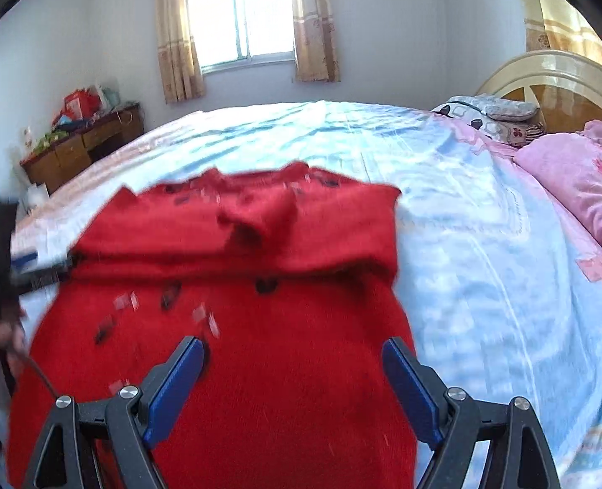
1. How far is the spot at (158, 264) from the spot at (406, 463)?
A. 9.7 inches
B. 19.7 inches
A
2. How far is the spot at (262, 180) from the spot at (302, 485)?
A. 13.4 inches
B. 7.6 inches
A
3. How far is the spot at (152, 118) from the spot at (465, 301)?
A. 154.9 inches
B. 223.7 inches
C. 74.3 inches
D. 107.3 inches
D
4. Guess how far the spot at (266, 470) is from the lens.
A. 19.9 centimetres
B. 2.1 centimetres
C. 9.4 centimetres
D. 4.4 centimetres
C
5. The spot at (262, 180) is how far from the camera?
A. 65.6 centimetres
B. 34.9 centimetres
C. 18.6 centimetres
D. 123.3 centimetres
B
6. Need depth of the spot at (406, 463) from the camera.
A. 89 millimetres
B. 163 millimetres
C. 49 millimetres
A
